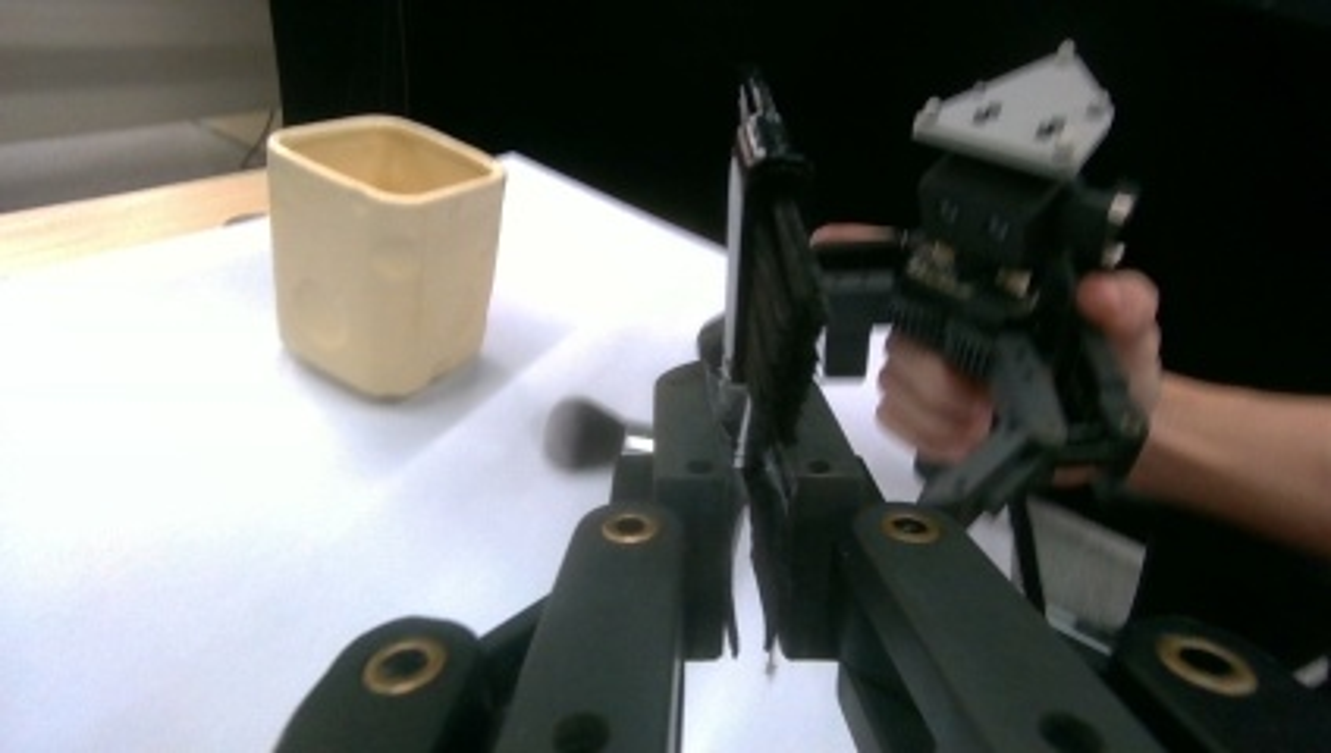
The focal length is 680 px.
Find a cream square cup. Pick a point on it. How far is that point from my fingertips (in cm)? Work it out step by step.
Where the fingertips would meet: pixel (724, 422), depth ≈ 11.4 cm
Cream square cup: pixel (428, 249), depth ≈ 29.0 cm
Forward = object depth - fingertip depth = 29.0 - 11.4 = 17.6 cm
Right of the fingertips ≈ -11.1 cm
Down from the fingertips ≈ -6.2 cm
Distance = √(forward² + right² + down²) = √(17.6² + (-11.1)² + (-6.2)²) = 21.7 cm
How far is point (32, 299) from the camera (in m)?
0.32
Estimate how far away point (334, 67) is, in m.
1.18
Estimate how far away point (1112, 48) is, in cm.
76.4
